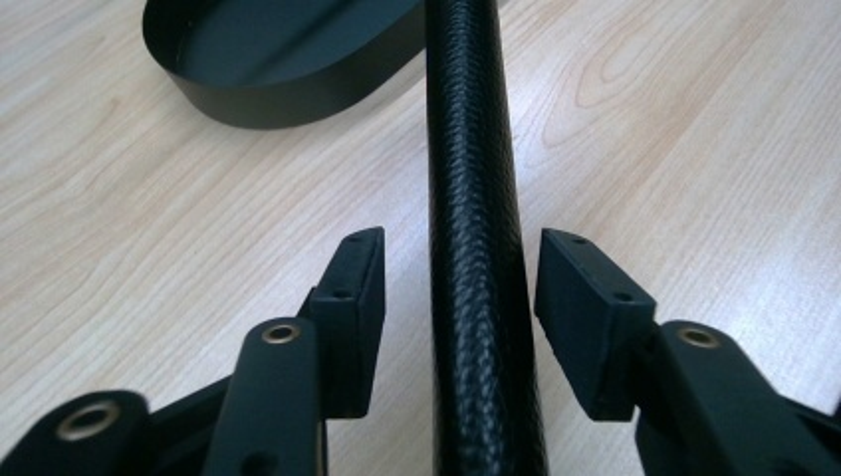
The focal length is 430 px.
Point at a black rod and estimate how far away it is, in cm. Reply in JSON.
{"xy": [488, 429], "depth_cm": 7.6}
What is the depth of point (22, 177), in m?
0.24
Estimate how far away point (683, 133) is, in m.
0.20
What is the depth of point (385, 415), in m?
0.16
